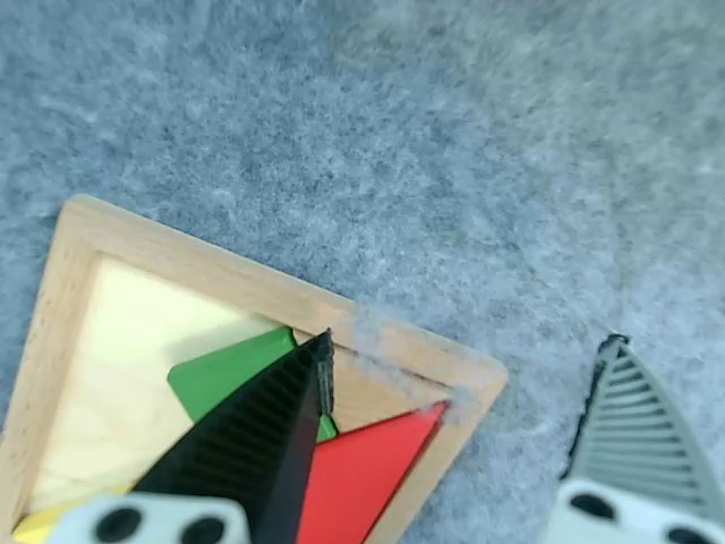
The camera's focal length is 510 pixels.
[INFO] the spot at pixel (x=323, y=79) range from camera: 12 centimetres
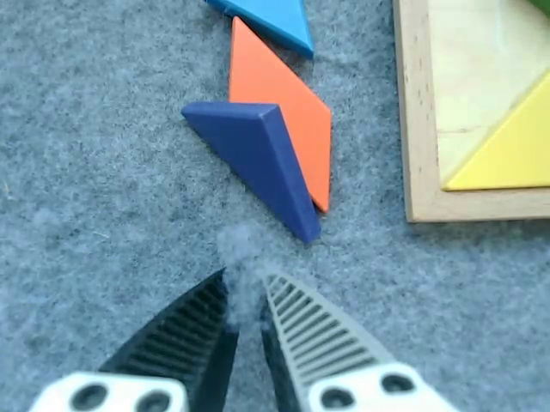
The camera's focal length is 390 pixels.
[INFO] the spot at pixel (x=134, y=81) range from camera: 15 centimetres
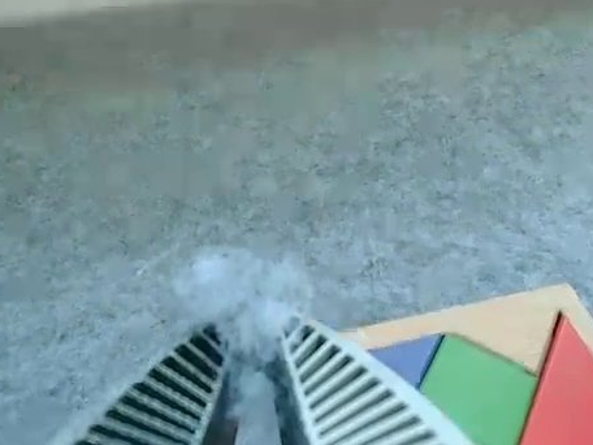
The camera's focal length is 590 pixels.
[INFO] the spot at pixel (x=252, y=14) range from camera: 43 centimetres
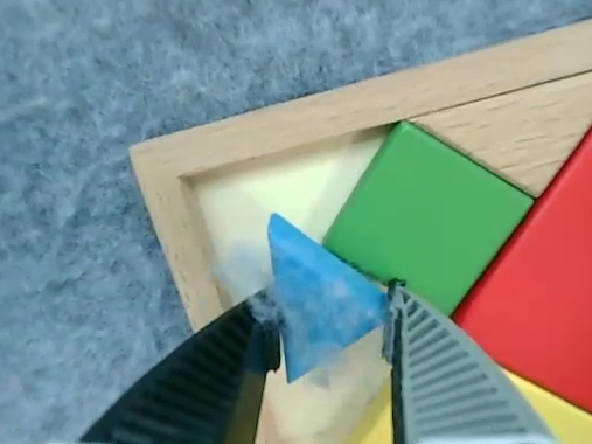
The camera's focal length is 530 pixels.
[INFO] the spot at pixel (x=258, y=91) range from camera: 12 centimetres
